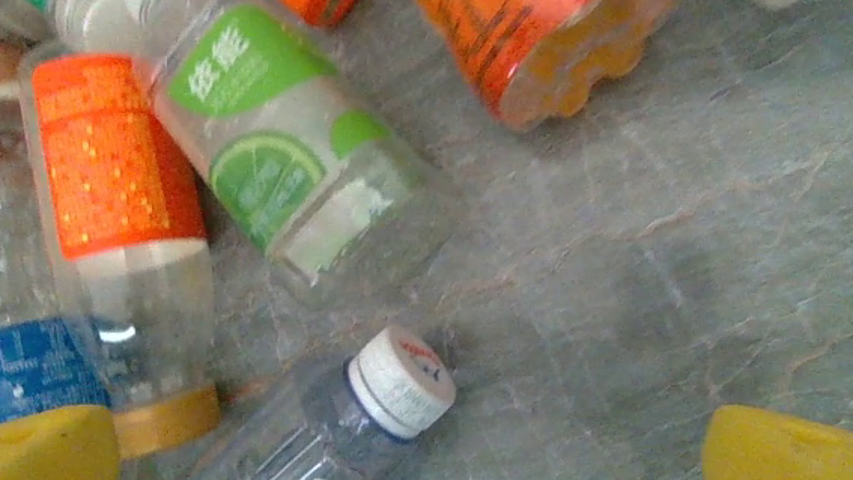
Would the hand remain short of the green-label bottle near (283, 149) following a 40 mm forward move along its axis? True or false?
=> true
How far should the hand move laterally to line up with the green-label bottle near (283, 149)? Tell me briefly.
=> It's 38 mm left.
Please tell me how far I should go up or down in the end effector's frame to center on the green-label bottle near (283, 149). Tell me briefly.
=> Jog 11 mm up.
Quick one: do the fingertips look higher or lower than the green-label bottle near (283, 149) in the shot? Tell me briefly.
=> In the shot, the fingertips appear lower than the green-label bottle near (283, 149).
